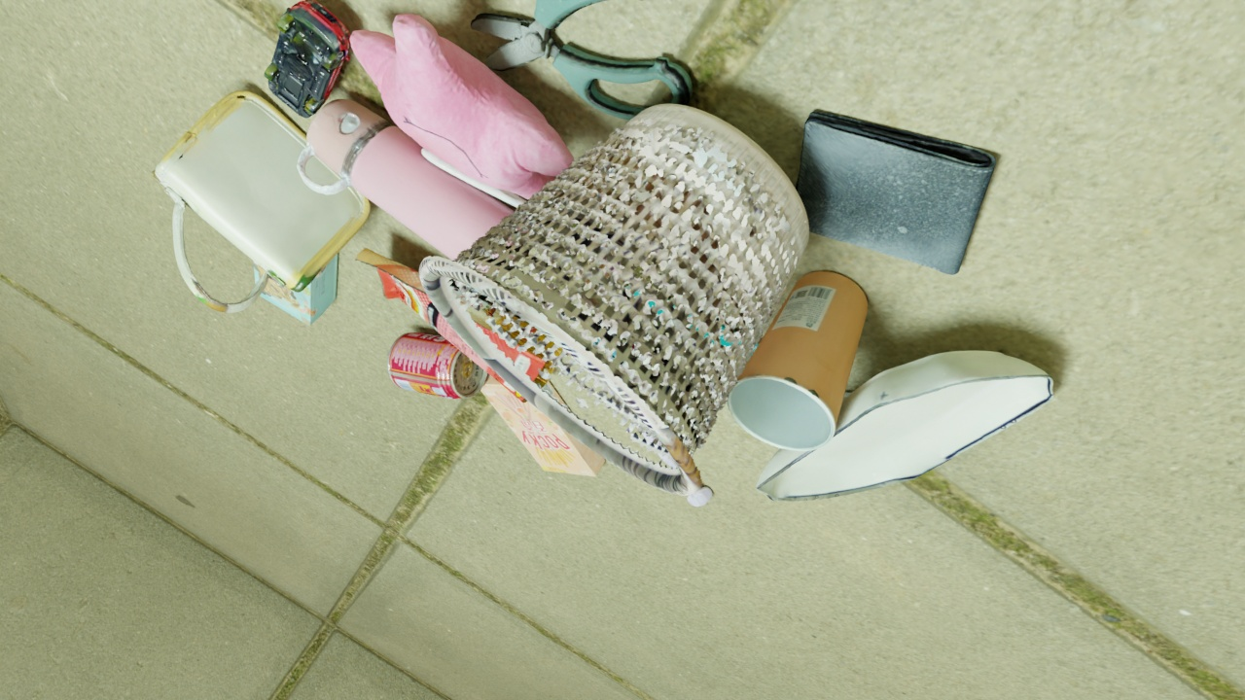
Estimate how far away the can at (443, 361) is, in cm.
98.5
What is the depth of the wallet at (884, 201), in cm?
58.8
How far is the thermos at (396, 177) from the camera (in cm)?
75.5
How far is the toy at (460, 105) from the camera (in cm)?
67.0
